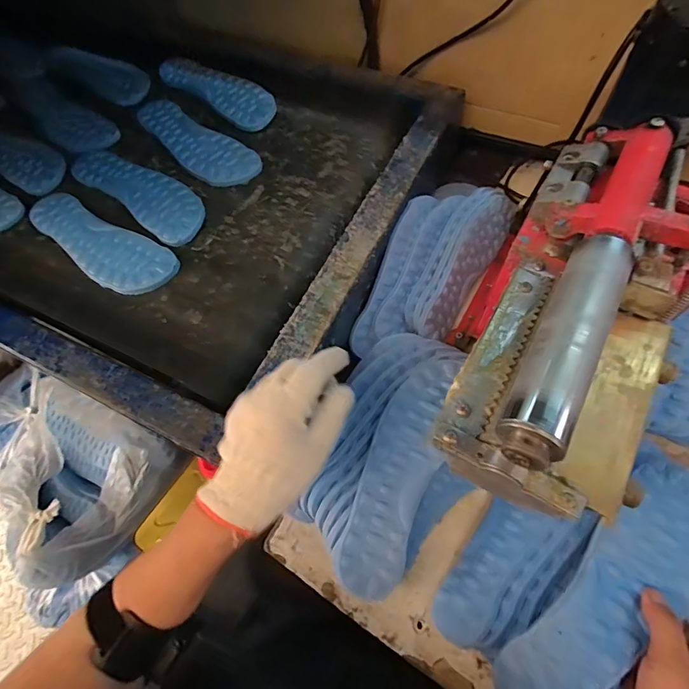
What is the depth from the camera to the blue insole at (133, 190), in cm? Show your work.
Edges: (81, 155), (194, 237)
True size parallel to the image plane ≈ 18.8 cm
Size in pixels = √((194 − 81)² + (237 − 155)²) = 140 px
Focal length ≈ 430 px
Depth = focal length × true size / size in pixels = 430 × 18.8 / 140 = 57.7 cm
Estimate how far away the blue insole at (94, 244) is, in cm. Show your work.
Edges: (30, 209), (165, 283)
True size parallel to the image plane ≈ 19.4 cm
Size in pixels = √((165 − 30)² + (283 − 209)²) = 154 px
Depth = focal length × true size / size in pixels = 430 × 19.4 / 154 = 54.2 cm
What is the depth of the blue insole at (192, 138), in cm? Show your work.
Edges: (138, 111), (252, 179)
True size parallel to the image plane ≈ 19.2 cm
Size in pixels = √((252 − 138)² + (179 − 111)²) = 133 px
Depth = focal length × true size / size in pixels = 430 × 19.2 / 133 = 62.1 cm
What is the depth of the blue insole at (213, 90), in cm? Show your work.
Edges: (167, 60), (270, 122)
True size parallel to the image plane ≈ 18.9 cm
Size in pixels = √((270 − 167)² + (122 − 60)²) = 120 px
Depth = focal length × true size / size in pixels = 430 × 18.9 / 120 = 67.7 cm
